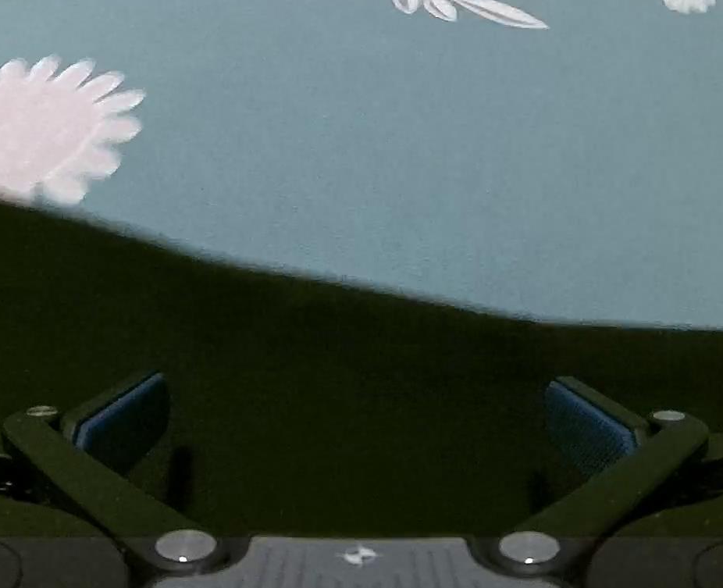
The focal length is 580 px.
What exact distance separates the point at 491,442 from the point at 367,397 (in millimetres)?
42

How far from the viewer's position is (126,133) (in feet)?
0.84

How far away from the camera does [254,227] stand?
23.0 centimetres

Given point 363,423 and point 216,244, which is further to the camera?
point 216,244

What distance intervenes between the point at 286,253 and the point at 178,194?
5.7cm

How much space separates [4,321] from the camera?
17.9 cm

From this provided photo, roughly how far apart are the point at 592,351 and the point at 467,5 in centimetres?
28.3

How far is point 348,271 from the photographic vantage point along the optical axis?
8.69 inches

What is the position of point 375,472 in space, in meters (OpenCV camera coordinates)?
(0.004, 0.054, 0.168)

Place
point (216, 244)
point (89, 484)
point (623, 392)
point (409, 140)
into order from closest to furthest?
point (89, 484)
point (623, 392)
point (216, 244)
point (409, 140)

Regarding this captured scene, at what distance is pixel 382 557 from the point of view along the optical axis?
0.06 metres

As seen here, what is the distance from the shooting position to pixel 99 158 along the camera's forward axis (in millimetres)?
245

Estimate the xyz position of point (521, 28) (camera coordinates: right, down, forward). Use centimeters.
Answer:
(11.0, -17.9, 35.5)

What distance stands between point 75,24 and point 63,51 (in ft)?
0.11

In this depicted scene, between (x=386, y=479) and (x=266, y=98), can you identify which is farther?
(x=266, y=98)

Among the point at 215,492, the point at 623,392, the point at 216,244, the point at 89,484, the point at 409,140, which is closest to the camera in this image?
the point at 89,484

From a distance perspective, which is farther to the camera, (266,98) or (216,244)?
(266,98)

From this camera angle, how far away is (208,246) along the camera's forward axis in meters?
0.22

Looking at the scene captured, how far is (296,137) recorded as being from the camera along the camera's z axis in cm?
26.5

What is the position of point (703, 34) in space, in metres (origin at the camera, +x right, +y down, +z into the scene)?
(0.299, -0.218, 0.403)

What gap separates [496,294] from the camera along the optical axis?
0.22 m

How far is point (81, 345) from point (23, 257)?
1.86 inches

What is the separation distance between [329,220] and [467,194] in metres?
0.06
